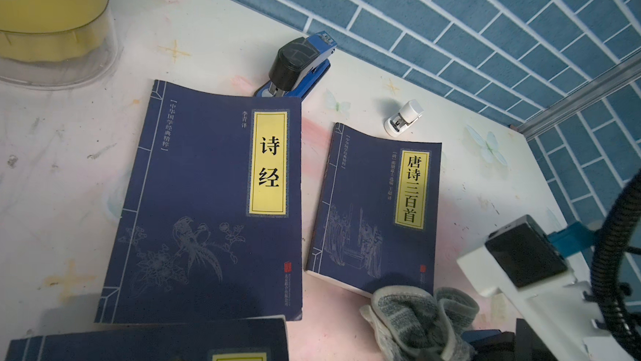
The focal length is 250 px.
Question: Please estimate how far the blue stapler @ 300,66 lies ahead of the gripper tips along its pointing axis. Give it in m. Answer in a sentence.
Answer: The forward distance from the fingertips along the approach axis to the blue stapler @ 300,66 is 0.196 meters.

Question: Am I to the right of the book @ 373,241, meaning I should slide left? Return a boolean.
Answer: false

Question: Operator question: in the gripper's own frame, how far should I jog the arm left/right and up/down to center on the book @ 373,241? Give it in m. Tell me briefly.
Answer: Move the gripper 0.073 meters right and 0.048 meters down.

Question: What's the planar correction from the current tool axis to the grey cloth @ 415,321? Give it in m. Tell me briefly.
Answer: You'd move 0.094 meters right and 0.078 meters down.

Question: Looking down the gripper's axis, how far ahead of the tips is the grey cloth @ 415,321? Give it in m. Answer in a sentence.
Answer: Only counting the approach direction, the grey cloth @ 415,321 is forward of the fingertip plane by 0.086 meters.

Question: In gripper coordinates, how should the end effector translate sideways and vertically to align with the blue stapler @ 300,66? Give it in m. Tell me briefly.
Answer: It's 0.003 meters left and 0.101 meters up.

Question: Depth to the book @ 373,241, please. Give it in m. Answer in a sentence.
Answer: Relative to the camera, the book @ 373,241 sits at a depth of 0.255 meters.

